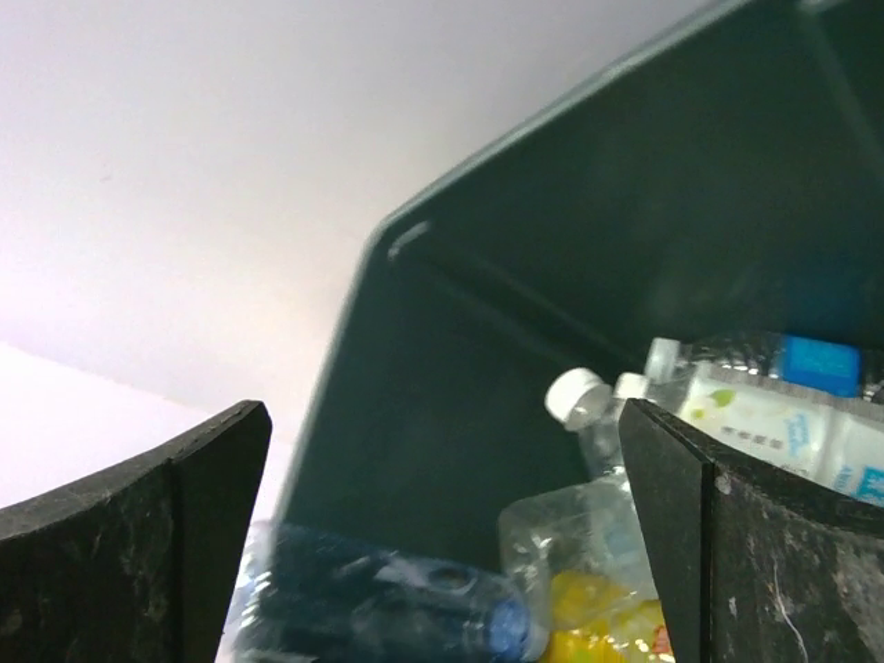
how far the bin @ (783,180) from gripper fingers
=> 8 in
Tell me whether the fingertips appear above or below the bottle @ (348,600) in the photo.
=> above
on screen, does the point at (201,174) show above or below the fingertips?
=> above
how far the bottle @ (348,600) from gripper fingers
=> 8 in
